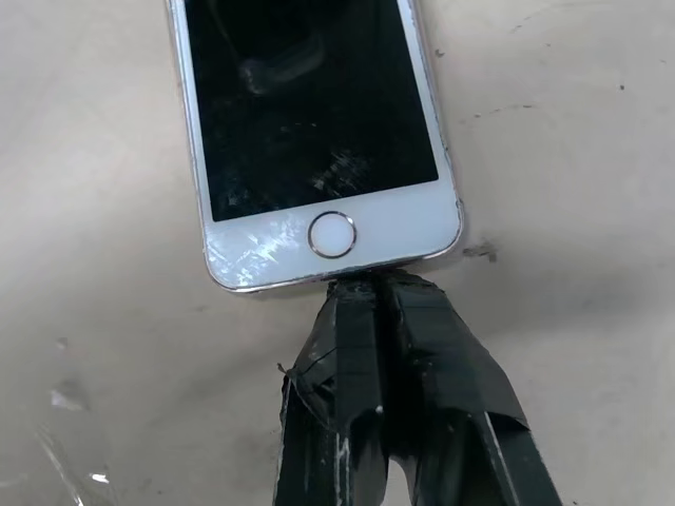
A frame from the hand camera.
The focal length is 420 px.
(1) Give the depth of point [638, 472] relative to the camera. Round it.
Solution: approximately 4 inches
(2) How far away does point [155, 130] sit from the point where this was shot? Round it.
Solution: approximately 4 inches
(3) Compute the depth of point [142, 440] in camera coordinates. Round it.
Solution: approximately 4 inches
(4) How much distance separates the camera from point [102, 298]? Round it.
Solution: approximately 4 inches
